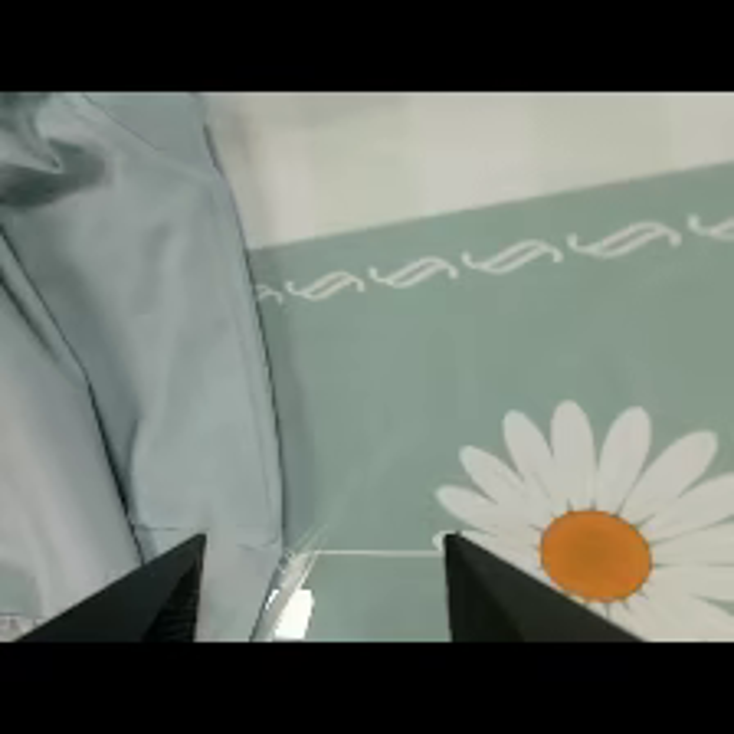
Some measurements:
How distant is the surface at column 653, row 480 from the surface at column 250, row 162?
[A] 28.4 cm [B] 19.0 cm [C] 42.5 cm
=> B
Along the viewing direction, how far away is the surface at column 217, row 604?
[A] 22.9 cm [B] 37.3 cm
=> B
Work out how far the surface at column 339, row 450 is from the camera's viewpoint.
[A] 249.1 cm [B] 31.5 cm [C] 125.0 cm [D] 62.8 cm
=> B
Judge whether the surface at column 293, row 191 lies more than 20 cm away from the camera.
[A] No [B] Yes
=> B
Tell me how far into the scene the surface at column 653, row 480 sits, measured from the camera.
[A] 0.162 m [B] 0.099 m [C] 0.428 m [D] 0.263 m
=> D
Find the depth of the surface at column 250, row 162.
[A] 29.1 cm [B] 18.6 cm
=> A
